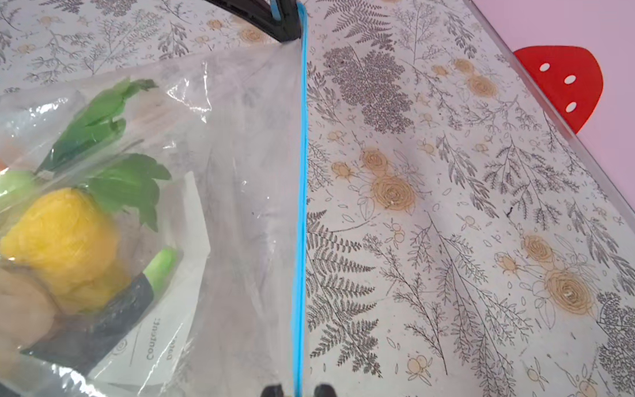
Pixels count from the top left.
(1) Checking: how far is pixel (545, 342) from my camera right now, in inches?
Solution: 13 inches
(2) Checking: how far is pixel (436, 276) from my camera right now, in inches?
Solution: 14 inches
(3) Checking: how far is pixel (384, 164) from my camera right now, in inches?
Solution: 16 inches
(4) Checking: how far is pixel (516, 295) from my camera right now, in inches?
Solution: 14 inches
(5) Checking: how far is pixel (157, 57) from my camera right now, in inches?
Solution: 18 inches
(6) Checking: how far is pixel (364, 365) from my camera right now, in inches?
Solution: 12 inches
